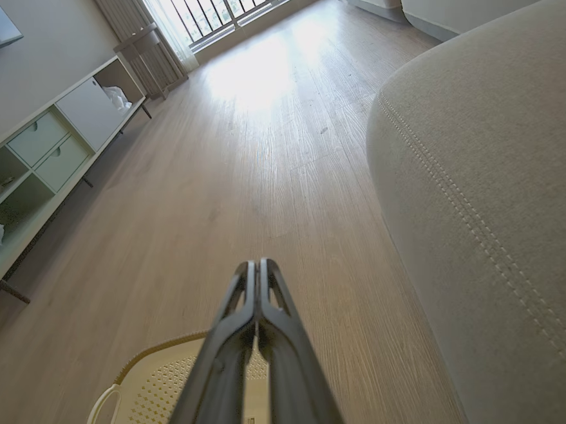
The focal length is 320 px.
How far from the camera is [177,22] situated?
3.111 meters

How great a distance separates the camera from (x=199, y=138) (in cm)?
166.0

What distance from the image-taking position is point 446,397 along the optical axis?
442 millimetres

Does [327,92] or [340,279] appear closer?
[340,279]

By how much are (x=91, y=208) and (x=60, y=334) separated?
866 millimetres

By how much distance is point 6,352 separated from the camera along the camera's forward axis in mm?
985

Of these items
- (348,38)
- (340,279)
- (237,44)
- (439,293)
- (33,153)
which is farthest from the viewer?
(237,44)

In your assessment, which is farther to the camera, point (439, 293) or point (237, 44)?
point (237, 44)

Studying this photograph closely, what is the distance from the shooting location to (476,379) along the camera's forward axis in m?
0.233

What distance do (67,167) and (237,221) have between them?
1108 millimetres

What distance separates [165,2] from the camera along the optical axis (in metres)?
3.007

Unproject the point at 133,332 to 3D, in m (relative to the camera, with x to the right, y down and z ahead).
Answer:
(-0.390, 0.318, 0.802)

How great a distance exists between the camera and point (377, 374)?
49.8 cm

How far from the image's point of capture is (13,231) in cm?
130.1

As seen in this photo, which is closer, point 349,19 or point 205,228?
point 205,228

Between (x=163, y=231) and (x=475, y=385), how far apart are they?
3.434ft

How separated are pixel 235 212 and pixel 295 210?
21.9cm

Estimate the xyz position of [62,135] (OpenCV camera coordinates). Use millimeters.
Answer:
(-1120, -391, 1540)

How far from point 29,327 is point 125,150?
1405 mm

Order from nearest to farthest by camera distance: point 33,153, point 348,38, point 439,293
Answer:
point 439,293, point 33,153, point 348,38

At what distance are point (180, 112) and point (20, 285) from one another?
145.5 cm

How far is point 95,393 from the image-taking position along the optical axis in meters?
0.705

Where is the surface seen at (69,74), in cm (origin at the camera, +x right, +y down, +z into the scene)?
(-155.5, -100.5, 221.4)
